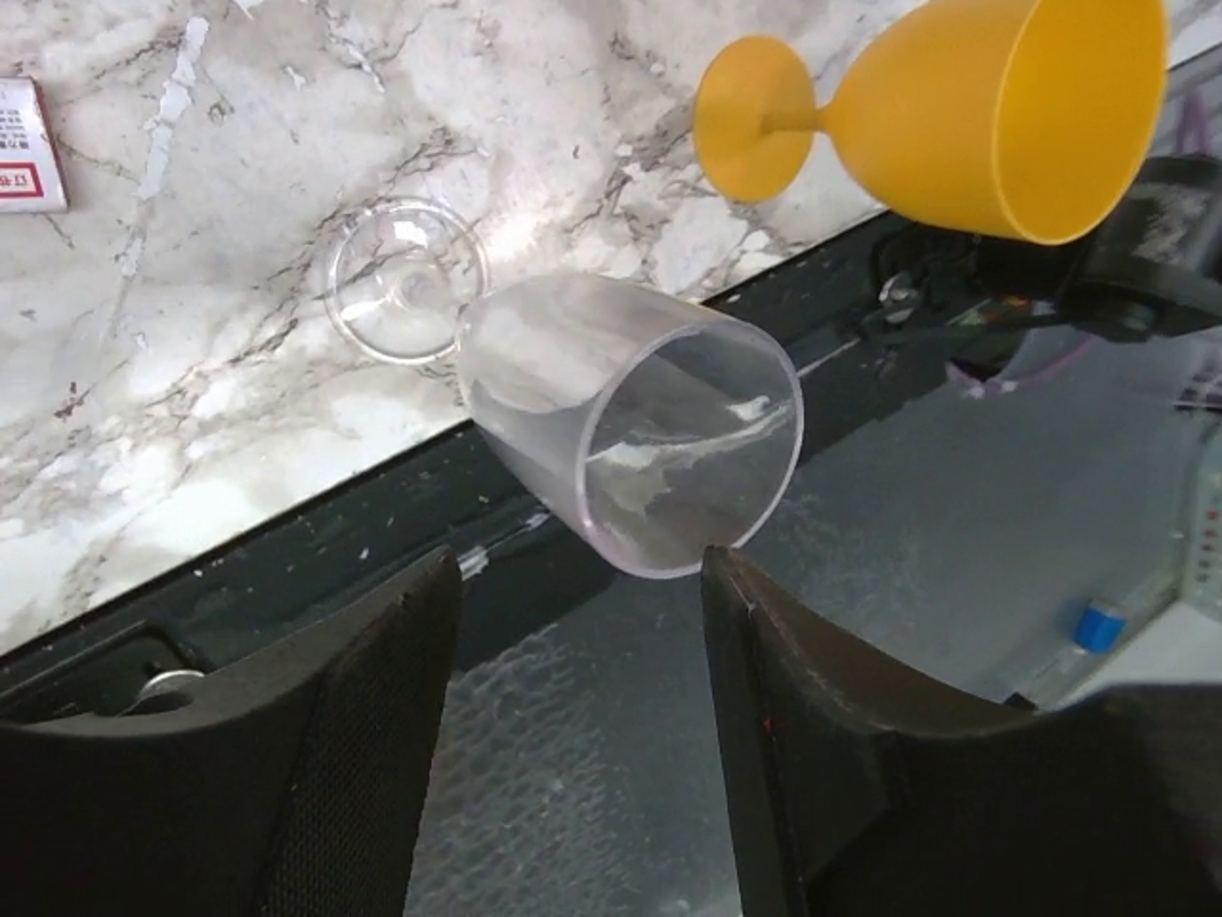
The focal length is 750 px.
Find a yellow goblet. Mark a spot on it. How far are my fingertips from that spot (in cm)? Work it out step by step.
Where the fingertips would meet: at (581, 561), depth ≈ 14.9 cm
Yellow goblet: at (990, 115), depth ≈ 21.7 cm
Ahead = object depth - fingertip depth = 21.7 - 14.9 = 6.8 cm
Right of the fingertips ≈ 11.6 cm
Down from the fingertips ≈ -12.2 cm
Straight-line distance = √(ahead² + right² + down²) = √(6.8² + 11.6² + (-12.2)²) = 18.2 cm
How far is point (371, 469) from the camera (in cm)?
33.4
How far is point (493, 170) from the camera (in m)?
0.312
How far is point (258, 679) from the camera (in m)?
0.081
